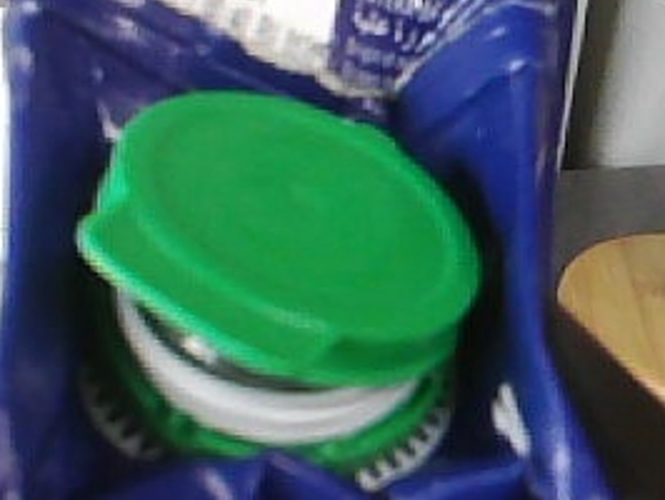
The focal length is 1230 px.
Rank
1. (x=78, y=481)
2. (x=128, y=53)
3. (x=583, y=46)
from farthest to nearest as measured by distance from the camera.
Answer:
(x=583, y=46) → (x=128, y=53) → (x=78, y=481)

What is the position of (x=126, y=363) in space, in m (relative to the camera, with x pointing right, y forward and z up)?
(-0.016, 0.095, -0.008)

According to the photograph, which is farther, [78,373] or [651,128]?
[651,128]

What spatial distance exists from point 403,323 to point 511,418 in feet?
0.035

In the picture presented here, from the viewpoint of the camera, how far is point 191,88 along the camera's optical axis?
11.3cm

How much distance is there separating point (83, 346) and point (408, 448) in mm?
26

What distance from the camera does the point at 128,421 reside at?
95 mm

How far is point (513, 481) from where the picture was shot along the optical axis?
9.0cm

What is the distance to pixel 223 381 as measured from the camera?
0.300 feet

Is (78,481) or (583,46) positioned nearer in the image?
(78,481)

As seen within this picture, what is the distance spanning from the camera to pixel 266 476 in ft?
0.301

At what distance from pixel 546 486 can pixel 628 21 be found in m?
0.565

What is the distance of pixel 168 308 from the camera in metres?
0.087

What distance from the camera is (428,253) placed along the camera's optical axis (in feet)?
0.323

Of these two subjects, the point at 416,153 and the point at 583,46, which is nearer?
the point at 416,153

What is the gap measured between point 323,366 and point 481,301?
22 millimetres

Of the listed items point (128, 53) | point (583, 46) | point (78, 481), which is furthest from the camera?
point (583, 46)

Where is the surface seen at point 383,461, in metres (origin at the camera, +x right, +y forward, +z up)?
(0.004, 0.096, -0.016)

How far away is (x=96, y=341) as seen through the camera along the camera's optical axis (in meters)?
0.098

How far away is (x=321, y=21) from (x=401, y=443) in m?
0.046

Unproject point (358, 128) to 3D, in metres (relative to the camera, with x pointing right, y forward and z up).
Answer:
(0.002, 0.107, 0.011)

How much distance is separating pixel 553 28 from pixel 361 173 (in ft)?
0.087

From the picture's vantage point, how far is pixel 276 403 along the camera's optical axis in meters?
0.091
